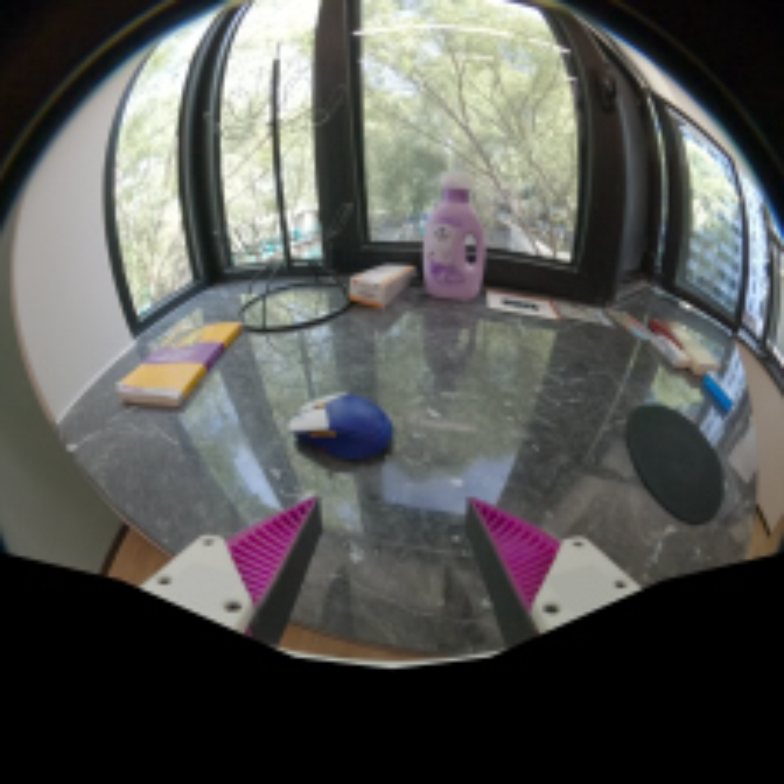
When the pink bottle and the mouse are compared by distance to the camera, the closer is the mouse.
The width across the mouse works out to 6 centimeters.
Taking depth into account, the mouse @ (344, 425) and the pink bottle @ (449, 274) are 43 centimeters apart.
